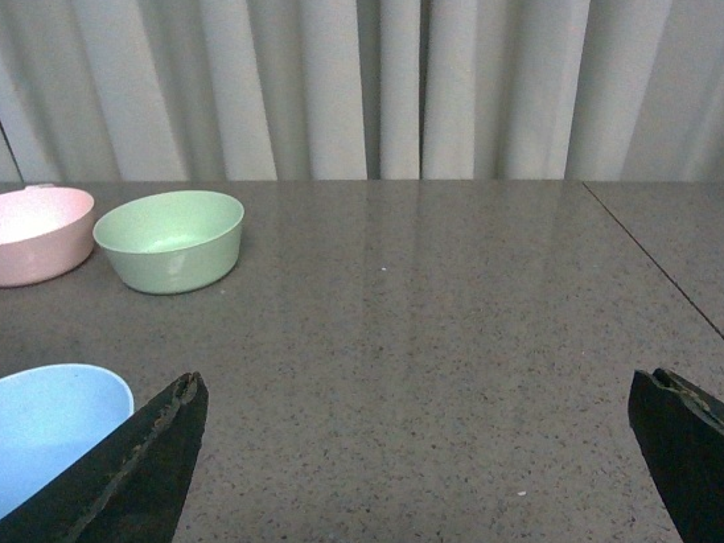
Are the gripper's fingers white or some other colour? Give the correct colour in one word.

Black

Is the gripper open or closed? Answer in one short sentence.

The gripper is open.

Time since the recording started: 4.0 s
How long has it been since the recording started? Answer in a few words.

4.0 s

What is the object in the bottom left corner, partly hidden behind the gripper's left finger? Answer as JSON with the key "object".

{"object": "light blue bowl"}

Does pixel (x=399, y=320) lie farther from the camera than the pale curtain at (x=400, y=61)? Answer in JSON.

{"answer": false}

